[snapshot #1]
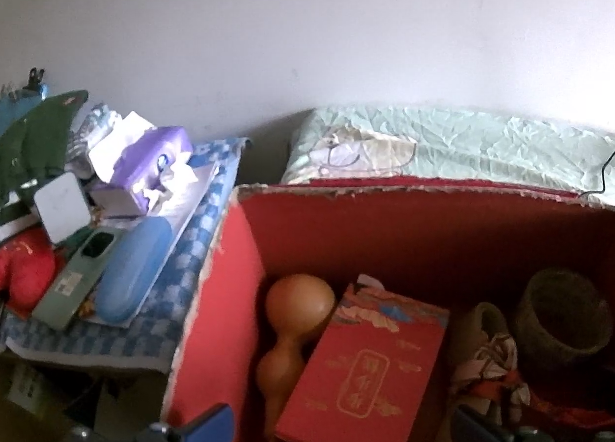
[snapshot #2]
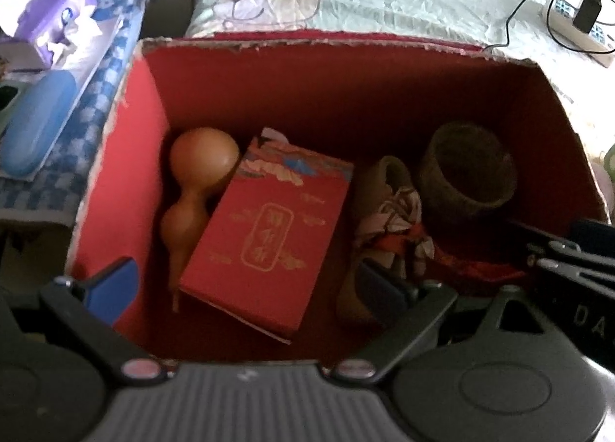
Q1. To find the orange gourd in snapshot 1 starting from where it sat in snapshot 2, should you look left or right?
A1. right

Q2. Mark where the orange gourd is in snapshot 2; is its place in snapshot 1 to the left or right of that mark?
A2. right

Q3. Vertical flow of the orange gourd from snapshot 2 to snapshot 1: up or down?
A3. down

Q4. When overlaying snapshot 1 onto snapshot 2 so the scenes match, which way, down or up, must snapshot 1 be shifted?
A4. up

